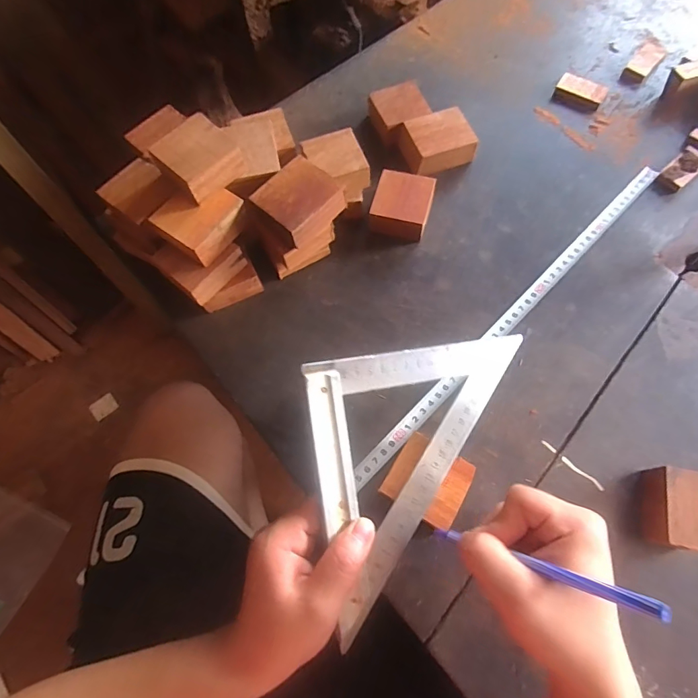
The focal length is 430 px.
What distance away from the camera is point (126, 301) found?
1.348m

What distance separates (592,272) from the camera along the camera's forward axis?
0.423 meters

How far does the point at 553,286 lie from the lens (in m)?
0.419

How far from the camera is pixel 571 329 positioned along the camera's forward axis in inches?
15.76

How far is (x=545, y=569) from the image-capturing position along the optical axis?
23.6 cm

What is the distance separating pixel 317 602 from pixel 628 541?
0.250 meters

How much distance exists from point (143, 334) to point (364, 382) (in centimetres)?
122.4

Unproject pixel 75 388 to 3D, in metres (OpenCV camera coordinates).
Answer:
(-0.795, 0.114, 1.277)

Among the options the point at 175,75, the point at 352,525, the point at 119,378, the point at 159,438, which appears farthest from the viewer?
the point at 119,378

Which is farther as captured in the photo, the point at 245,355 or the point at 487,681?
the point at 245,355

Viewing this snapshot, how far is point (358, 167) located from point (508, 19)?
35.3 centimetres

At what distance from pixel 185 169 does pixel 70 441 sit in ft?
3.938

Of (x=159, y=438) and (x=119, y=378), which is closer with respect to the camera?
(x=159, y=438)

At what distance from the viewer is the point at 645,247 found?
1.408ft

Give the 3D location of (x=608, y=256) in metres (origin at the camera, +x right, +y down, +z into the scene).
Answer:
(0.261, -0.093, 0.428)

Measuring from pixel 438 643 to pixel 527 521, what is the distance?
13.4 cm

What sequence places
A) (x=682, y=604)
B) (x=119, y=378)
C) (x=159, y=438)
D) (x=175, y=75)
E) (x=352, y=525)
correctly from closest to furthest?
1. (x=352, y=525)
2. (x=682, y=604)
3. (x=159, y=438)
4. (x=175, y=75)
5. (x=119, y=378)

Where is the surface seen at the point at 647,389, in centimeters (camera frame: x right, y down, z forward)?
(26.5, 3.5, 37.8)

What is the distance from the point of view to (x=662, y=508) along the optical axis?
31.3 cm

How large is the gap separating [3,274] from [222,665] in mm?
1296

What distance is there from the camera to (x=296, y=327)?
16.38 inches

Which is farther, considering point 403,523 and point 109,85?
point 109,85

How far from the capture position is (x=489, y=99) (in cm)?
51.3
